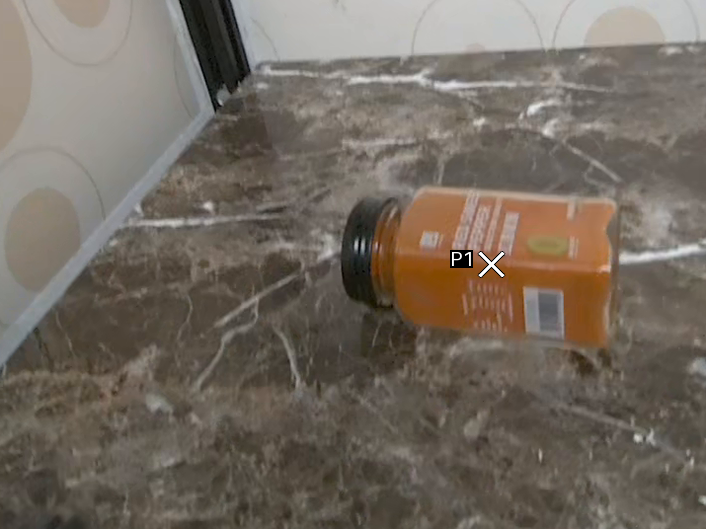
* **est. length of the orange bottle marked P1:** 10.6 centimeters.
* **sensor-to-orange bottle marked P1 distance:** 24.3 centimeters.
